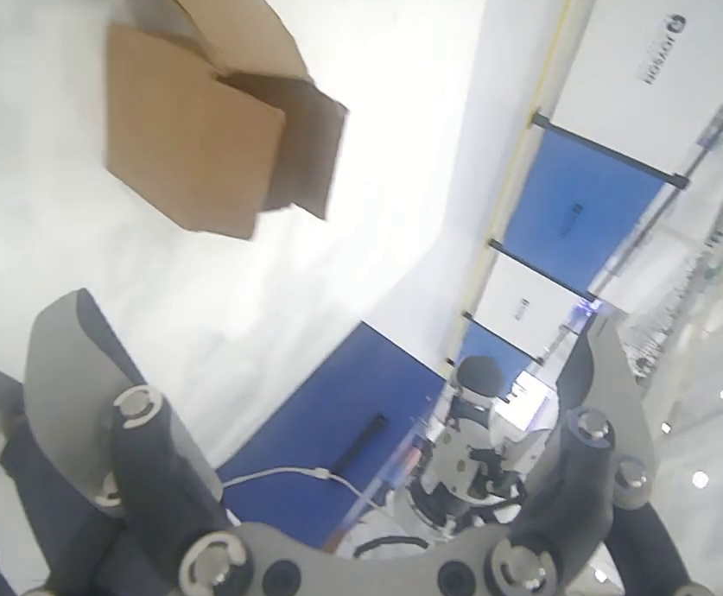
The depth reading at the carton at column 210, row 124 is 0.20 metres.
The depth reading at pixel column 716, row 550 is 4.65 metres.
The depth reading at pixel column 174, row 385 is 0.42 metres.
